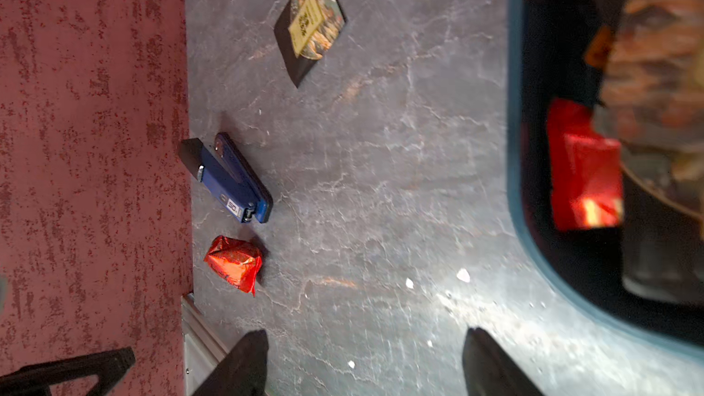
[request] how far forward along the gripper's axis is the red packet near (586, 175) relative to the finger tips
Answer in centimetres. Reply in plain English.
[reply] The axial distance from the jaws to the red packet near (586, 175) is 5.3 cm.
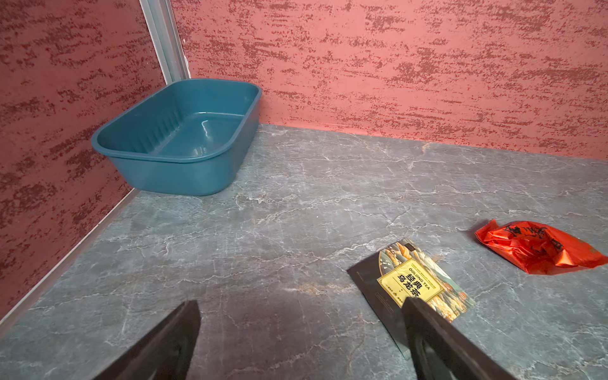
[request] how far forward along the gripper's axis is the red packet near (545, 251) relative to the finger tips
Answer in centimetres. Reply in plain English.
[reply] The axial distance from the jaws to the red packet near (545, 251) is 9.9 cm.
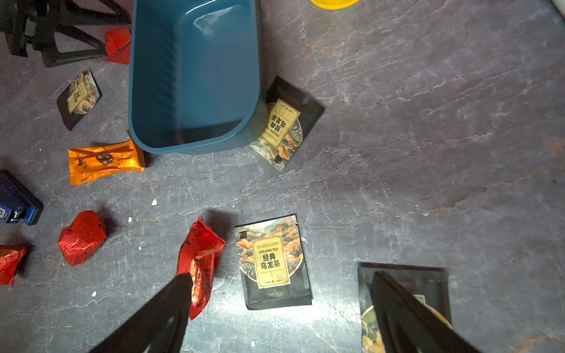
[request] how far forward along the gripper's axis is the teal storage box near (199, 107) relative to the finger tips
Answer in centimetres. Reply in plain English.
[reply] The axial distance from the jaws to the teal storage box near (199, 107) is 23.1 cm.
